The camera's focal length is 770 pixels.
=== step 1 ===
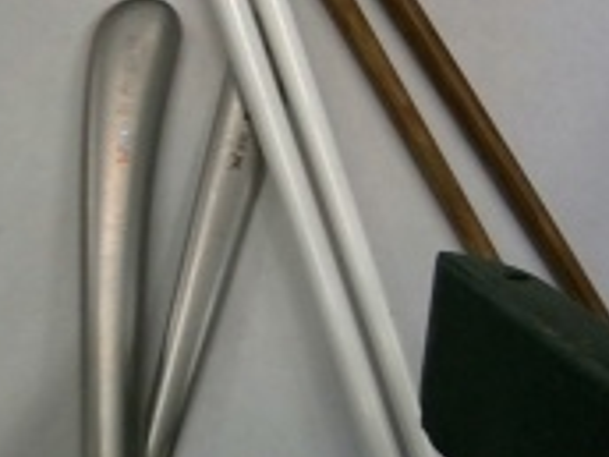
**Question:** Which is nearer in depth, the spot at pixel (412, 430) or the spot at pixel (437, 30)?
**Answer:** the spot at pixel (412, 430)

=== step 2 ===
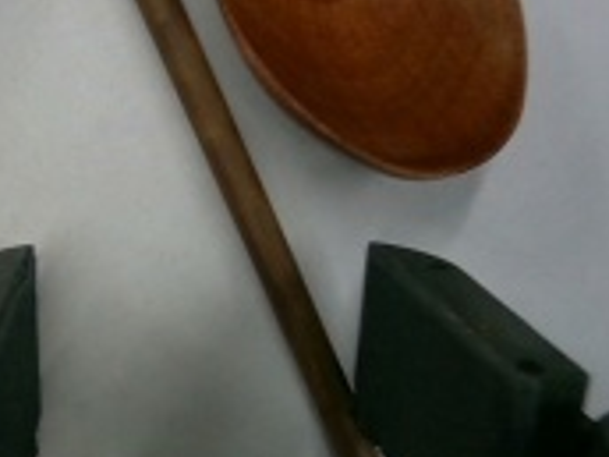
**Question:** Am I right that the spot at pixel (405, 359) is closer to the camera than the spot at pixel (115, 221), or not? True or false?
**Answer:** true

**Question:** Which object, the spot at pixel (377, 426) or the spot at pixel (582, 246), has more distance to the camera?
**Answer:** the spot at pixel (582, 246)

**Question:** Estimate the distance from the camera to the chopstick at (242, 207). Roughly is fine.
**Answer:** 11 centimeters

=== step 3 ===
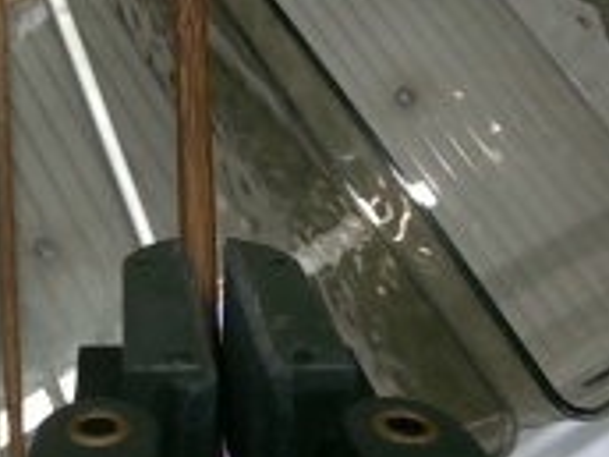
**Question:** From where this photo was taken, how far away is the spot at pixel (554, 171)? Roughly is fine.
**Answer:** 35 centimeters

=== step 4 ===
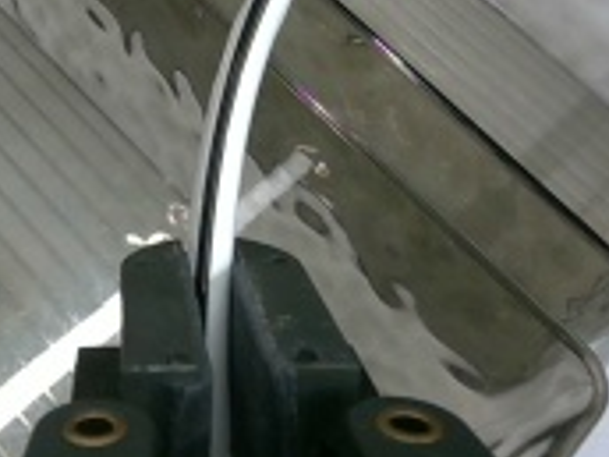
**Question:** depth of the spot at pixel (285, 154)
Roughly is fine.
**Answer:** 22 centimeters

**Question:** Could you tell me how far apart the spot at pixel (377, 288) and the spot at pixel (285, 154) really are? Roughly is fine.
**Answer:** 5 centimeters

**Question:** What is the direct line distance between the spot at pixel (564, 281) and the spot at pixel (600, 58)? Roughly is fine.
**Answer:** 16 centimeters

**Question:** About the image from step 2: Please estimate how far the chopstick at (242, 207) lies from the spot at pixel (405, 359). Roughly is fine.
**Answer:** 4 centimeters

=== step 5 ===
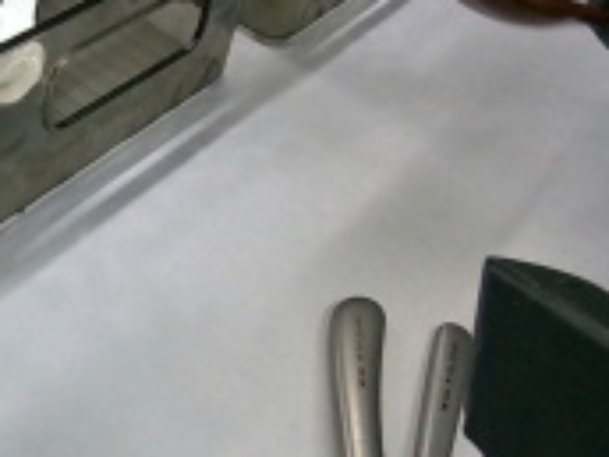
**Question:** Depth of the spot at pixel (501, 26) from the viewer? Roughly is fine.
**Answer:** 44 centimeters

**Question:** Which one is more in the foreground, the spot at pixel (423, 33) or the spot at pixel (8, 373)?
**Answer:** the spot at pixel (8, 373)

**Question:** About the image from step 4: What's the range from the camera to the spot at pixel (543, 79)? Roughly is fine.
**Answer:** 35 centimeters

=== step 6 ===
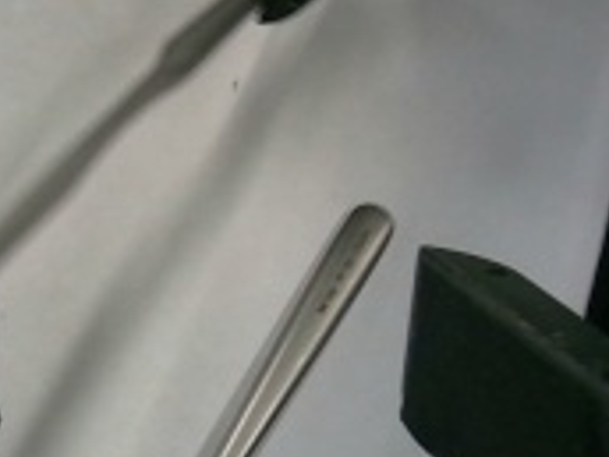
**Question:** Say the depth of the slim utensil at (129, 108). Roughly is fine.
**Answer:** 22 centimeters

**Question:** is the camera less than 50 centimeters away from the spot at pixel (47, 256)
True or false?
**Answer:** true

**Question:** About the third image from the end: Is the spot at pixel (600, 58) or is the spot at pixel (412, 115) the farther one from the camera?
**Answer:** the spot at pixel (600, 58)

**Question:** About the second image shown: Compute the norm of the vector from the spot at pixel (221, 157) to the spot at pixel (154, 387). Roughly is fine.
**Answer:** 3 centimeters

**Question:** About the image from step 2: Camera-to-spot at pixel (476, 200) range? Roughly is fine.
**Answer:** 13 centimeters

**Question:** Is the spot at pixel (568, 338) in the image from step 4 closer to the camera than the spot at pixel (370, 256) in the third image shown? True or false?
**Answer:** true

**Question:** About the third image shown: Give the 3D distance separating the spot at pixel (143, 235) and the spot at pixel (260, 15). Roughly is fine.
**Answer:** 9 centimeters

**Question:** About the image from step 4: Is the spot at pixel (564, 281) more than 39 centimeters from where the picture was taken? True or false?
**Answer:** false

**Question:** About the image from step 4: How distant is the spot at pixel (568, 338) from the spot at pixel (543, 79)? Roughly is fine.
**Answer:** 19 centimeters

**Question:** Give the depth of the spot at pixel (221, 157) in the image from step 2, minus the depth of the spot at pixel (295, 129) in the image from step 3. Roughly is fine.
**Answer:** -15 centimeters

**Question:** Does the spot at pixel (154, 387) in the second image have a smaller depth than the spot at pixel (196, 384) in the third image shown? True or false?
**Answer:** false

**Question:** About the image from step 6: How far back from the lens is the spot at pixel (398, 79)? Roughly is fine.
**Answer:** 25 centimeters

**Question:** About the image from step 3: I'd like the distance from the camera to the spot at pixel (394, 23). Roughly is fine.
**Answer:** 36 centimeters

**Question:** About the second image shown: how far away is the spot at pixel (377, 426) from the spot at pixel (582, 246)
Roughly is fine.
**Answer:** 5 centimeters

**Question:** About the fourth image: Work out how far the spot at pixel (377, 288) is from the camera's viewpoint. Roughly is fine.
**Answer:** 22 centimeters

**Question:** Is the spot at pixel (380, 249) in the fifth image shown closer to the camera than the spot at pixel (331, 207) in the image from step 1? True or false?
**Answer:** false

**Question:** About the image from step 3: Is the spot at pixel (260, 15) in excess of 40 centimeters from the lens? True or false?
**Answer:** false

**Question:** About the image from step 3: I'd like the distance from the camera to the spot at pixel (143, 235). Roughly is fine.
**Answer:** 28 centimeters

